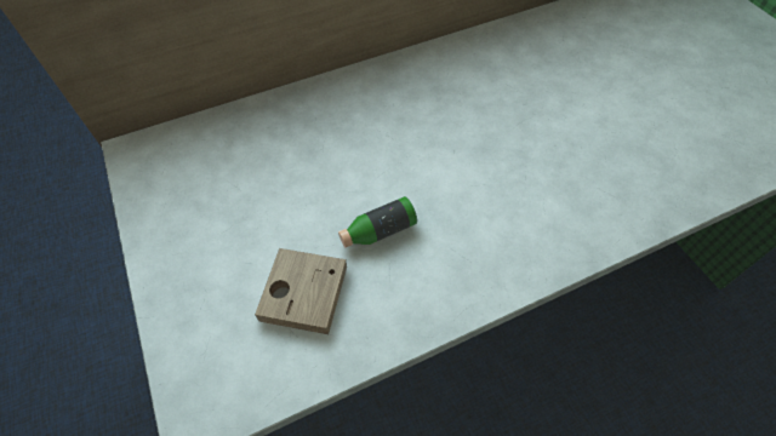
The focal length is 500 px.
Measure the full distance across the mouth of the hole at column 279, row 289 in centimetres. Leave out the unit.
3.3
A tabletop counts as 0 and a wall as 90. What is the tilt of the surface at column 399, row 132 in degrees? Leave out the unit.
0
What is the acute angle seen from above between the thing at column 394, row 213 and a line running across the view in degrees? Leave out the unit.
27
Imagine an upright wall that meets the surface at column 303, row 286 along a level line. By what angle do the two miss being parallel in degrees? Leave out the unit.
90
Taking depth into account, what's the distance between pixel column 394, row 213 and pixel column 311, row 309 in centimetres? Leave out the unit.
21.1
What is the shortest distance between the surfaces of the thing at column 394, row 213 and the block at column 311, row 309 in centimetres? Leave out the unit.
2.4
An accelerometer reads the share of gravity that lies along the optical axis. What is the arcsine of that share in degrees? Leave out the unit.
56
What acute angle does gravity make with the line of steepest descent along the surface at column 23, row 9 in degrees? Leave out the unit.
0
